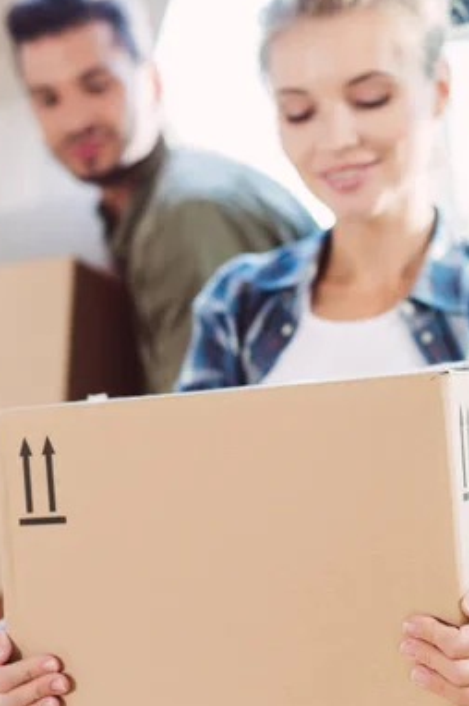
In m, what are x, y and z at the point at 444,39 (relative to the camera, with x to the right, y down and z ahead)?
(0.22, -0.33, 1.20)

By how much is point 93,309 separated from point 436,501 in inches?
30.3

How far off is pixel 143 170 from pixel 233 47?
8.5 inches

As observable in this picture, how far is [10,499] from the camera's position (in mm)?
883

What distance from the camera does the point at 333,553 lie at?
80 centimetres

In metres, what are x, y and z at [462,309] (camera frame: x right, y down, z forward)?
(0.22, -0.04, 1.09)

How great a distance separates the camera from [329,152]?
117 centimetres

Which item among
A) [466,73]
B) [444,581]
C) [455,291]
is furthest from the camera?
[466,73]

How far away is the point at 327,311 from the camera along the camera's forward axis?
46.5 inches

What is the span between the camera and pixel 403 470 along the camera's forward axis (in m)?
0.78

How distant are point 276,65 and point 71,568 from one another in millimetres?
600

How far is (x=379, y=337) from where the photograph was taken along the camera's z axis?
44.4 inches

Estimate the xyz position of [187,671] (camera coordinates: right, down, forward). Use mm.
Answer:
(-36, 246, 844)

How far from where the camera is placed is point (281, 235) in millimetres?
1436

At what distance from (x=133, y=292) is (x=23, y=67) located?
356 millimetres

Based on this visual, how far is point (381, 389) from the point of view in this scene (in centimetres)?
78

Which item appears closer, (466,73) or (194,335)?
(194,335)

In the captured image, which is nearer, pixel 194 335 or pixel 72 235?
pixel 194 335

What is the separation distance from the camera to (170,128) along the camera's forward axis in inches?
59.6

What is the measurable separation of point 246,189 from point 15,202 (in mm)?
347

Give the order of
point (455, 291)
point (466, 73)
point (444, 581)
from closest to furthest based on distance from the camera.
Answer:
point (444, 581) → point (455, 291) → point (466, 73)

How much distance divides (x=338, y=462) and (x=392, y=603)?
0.11 metres

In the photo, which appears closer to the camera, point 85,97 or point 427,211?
point 427,211
